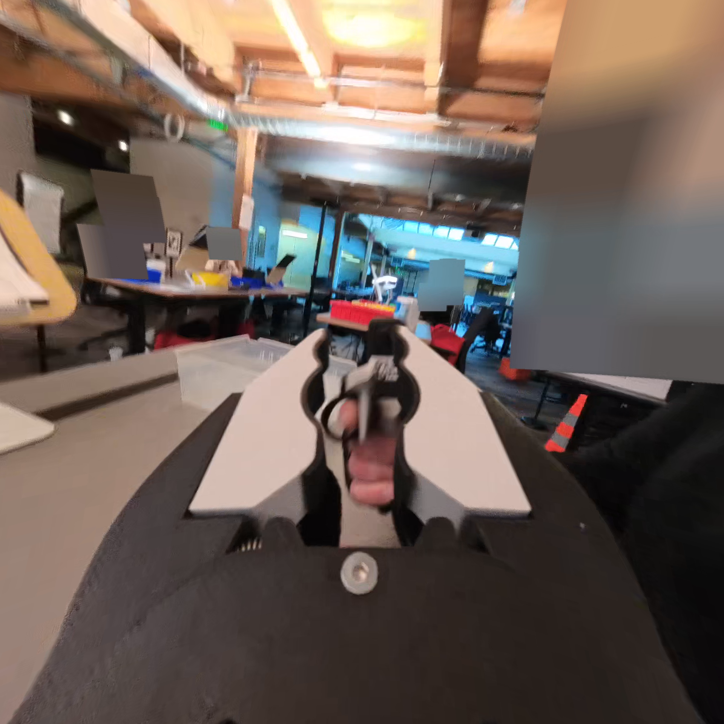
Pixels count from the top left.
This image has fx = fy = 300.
(1) What is the Euclidean distance between the point at x=156, y=23 and the point at x=406, y=103 (feet)? Answer in JSON.
Solution: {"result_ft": 9.4}
(2) Is the point at x=156, y=23 nearer to the camera than the point at x=372, y=672, or the other way round? Answer in JSON.
Solution: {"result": "point at x=372, y=672"}
(3) How far does the point at x=406, y=103 lie from the point of view of this shot (feet)? Answer in JSON.
Solution: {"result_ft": 12.2}
(4) At what distance from the camera does the point at x=323, y=41 appear (feet)? Answer in JSON.
Solution: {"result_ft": 10.4}
(5) Which one is farther, camera-wise: the point at x=93, y=73 or the point at x=448, y=48? Answer in JSON.
Solution: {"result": "point at x=93, y=73"}
(6) How much is the distance from the point at x=372, y=672 to the point at x=502, y=401 (feet)? Answer in JSON.
Solution: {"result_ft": 13.1}
